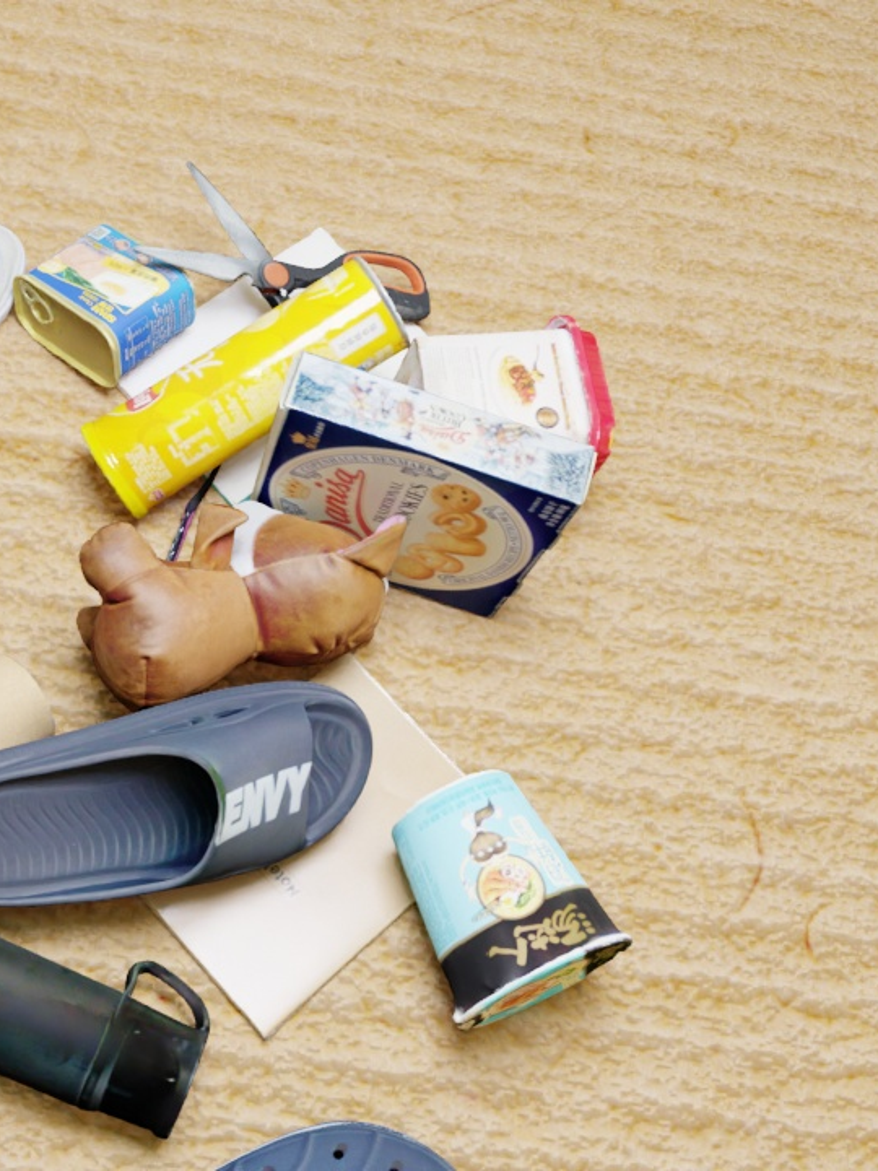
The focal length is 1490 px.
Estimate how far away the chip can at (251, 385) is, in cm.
96.8
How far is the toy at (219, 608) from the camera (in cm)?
90.2
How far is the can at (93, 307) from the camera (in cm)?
103.3
